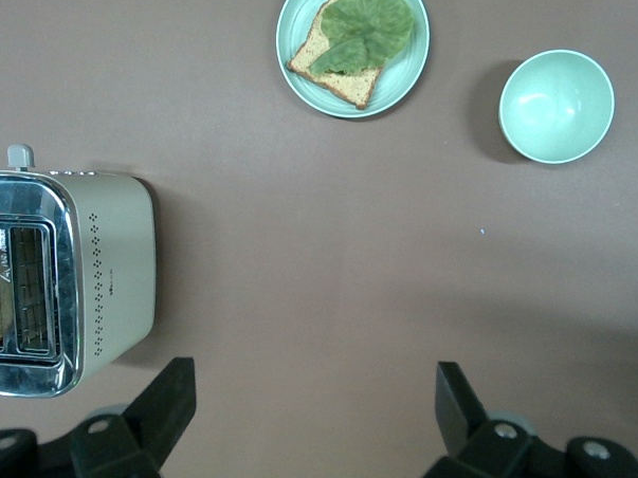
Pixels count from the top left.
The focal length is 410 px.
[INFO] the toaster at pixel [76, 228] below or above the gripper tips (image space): Above
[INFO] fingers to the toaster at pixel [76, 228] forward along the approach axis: 27.1 centimetres
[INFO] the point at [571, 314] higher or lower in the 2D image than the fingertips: Higher
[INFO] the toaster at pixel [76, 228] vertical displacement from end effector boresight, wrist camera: Up: 3.8 centimetres
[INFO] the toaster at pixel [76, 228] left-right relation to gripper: Left
